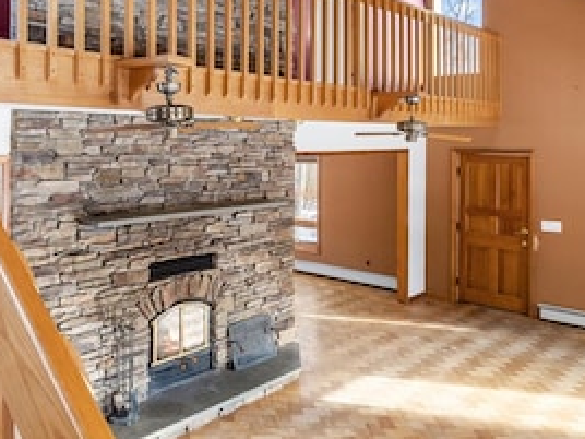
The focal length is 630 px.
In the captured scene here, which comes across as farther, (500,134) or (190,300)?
(500,134)

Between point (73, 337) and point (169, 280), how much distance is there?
0.95m

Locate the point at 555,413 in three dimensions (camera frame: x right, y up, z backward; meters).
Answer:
(2.04, -1.49, -5.62)

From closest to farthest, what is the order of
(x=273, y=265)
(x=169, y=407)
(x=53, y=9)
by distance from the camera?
(x=53, y=9) → (x=169, y=407) → (x=273, y=265)

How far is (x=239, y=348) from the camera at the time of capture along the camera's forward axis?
5.70 m

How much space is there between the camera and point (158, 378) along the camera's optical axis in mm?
5107

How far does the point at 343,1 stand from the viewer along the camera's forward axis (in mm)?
4853

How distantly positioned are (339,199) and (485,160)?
2.37m

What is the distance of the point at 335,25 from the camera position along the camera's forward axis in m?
4.67

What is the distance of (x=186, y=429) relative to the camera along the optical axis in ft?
16.0

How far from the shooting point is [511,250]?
830 centimetres

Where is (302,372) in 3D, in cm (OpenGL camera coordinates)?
(5, -137, -615)

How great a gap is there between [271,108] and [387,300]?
5.19m

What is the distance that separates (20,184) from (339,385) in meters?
3.36

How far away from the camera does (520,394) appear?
19.6ft

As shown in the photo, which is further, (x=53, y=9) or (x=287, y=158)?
(x=287, y=158)

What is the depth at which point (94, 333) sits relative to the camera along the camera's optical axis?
4490 millimetres

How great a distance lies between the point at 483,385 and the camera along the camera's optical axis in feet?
20.0

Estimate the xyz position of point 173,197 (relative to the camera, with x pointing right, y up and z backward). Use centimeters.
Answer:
(-98, 19, -502)

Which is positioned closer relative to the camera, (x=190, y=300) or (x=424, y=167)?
(x=190, y=300)

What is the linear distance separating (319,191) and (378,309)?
2398 mm

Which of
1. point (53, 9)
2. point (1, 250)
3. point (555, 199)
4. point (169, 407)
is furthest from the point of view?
point (555, 199)

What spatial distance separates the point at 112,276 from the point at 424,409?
2753 mm
